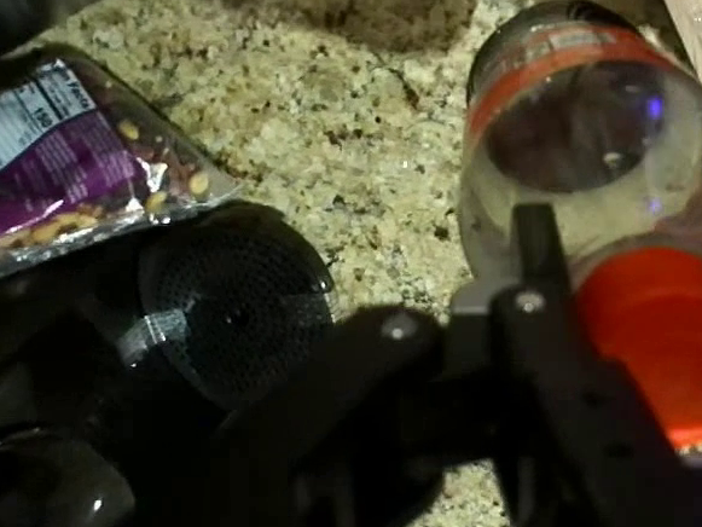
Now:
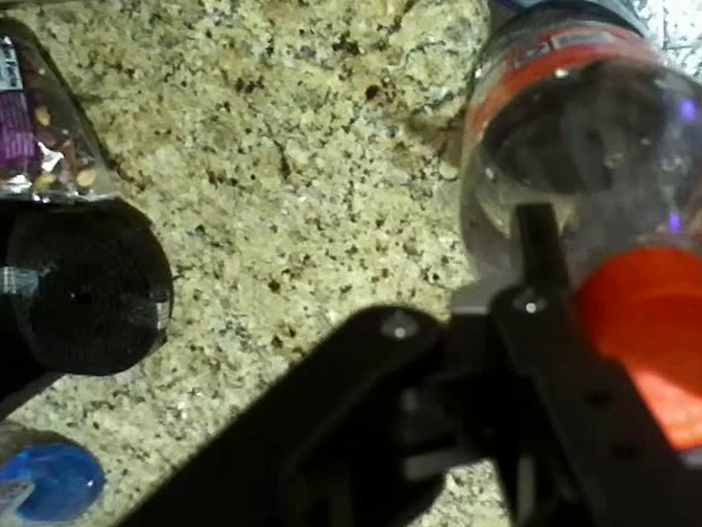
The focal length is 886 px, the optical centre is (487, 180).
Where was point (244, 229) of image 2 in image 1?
[387, 181]
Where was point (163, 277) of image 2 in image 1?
[318, 266]
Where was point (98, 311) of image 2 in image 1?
[261, 326]
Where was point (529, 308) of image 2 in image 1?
on the gripper
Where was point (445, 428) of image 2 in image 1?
on the gripper
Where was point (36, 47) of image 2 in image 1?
[92, 63]
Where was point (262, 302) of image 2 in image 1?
[434, 256]
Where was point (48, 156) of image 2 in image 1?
[151, 171]
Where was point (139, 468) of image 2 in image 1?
hidden
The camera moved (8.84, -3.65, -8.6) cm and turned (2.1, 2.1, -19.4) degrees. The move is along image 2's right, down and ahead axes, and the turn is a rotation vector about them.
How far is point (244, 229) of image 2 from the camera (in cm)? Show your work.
In image 1: (387, 181)
Lens distortion: small
With the camera's turn undone = (387, 181) rotated by (-2.1, -2.1, 19.4) degrees = (354, 174)
Disparity in x = 354 - 244 = 110 px
Pixels from centre = 354 - 487 = -133 px
Depth = (focal length * move right - pixels from centre * move ahead) / disparity = (886 * 8.84 - (-133) * (-8.6)) / 110 = (7832.24 - 1143.8) / 110 = 6688.44 / 110 = 60.8 cm
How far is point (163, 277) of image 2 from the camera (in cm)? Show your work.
In image 1: (318, 266)
Lens distortion: small
With the camera's turn undone = (318, 266) rotated by (-2.1, -2.1, 19.4) degrees = (259, 232)
Disparity in x = 259 - 163 = 96 px
Pixels from centre = 259 - 487 = -228 px
Depth = (focal length * move right - pixels from centre * move ahead) / disparity = (886 * 8.84 - (-228) * (-8.6)) / 96 = (7832.24 - 1960.8) / 96 = 5871.44 / 96 = 61.2 cm
